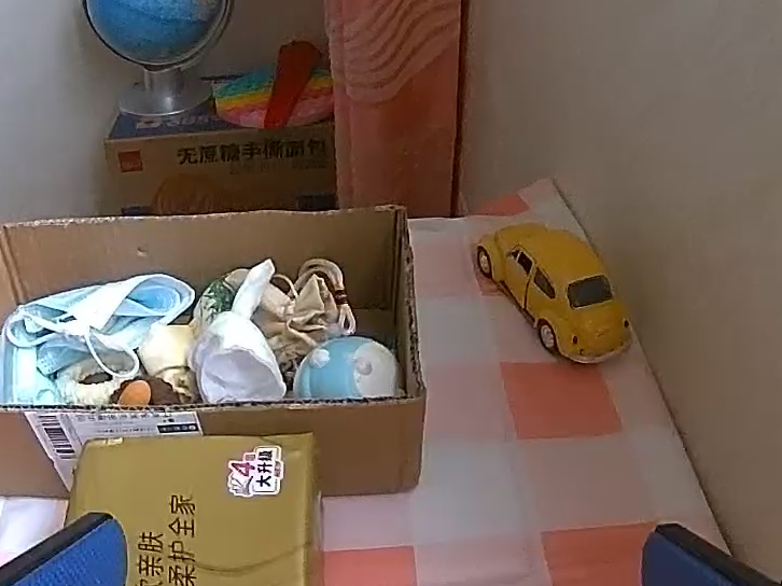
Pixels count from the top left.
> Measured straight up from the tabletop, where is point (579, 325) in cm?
2 centimeters.
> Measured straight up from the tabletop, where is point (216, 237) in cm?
6 centimeters.
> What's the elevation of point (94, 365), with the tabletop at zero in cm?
4 centimeters.
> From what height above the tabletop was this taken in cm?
28 centimeters.
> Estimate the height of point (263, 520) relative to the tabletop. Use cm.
6 centimeters.
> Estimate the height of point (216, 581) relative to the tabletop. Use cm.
6 centimeters.
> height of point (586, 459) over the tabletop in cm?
0 centimeters.
